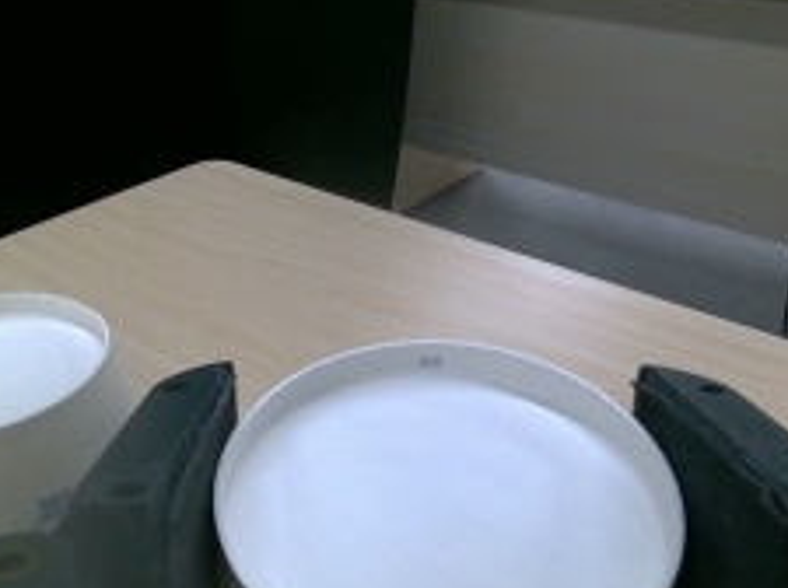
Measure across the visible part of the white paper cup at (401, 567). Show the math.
Actual size ~ 4.6 cm
Edge pixels: (229, 567), (677, 567)
Size in pixels = 677 - 229 = 448 px
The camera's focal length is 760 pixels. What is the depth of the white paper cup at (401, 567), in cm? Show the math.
Distance = focal length * actual size / size in pixels = 760 * 4.6 / 448 = 7.8 cm
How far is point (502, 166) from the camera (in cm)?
164.1
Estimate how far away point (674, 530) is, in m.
0.080
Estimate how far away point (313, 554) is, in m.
0.080
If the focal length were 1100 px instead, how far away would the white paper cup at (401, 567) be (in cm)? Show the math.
Distance = focal length * actual size / size in pixels = 1100 * 4.6 / 448 = 11.3 cm
